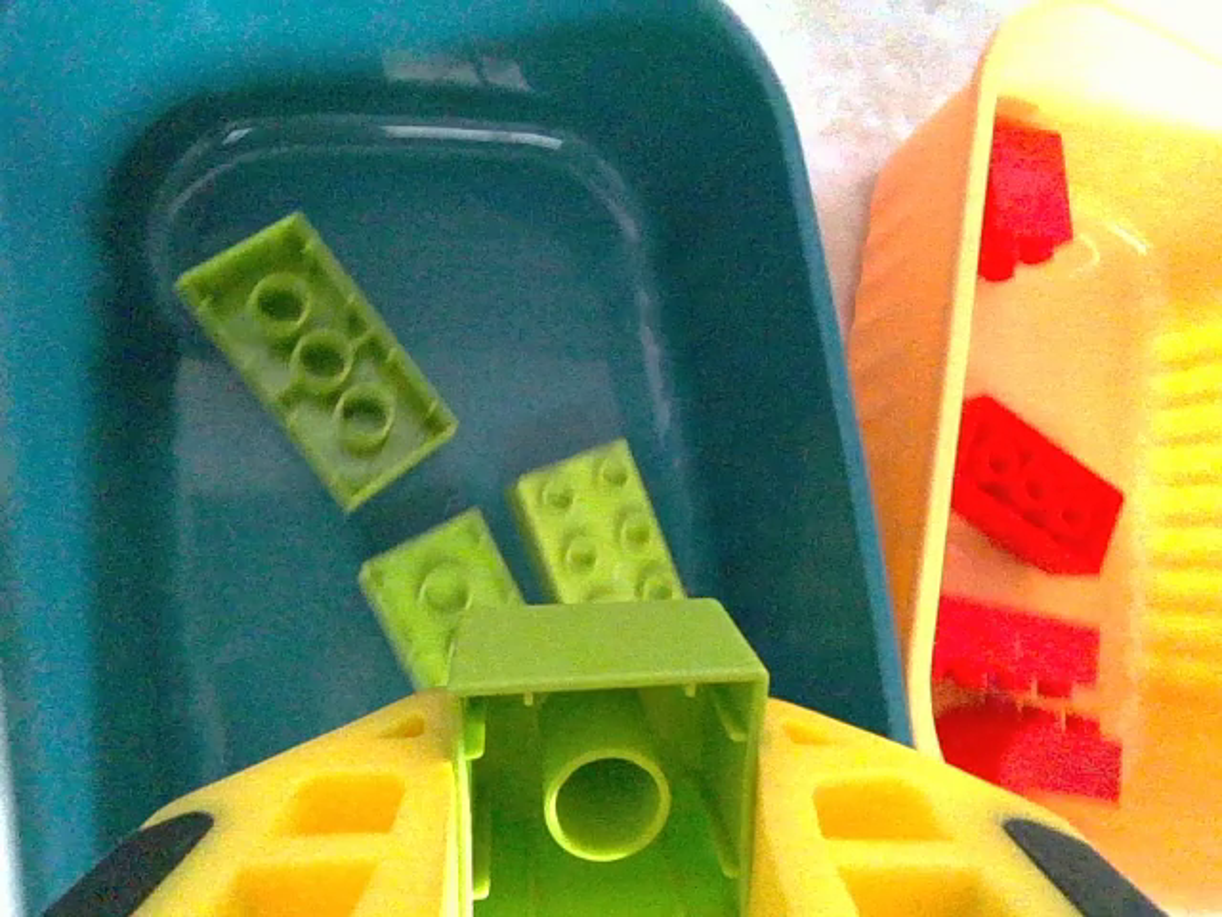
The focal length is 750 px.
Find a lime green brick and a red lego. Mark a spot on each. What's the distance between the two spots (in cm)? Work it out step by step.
Lime green brick: at (277, 304), depth ~ 17.5 cm
Red lego: at (1024, 491), depth ~ 23.4 cm
Offset across the image ~ 21.3 cm
Depth offset = 23.4 - 17.5 = 5.9 cm
Total distance = sqrt(offset across the image**2 + depth offset**2) = sqrt(21.3**2 + 5.9**2) = 22.1 cm
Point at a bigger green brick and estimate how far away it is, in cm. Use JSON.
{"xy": [608, 746], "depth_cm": 7.7}
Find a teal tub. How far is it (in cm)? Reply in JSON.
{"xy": [558, 186], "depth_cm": 22.1}
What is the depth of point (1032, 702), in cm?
22.7
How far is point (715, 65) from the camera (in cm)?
18.0
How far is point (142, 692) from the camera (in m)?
0.156
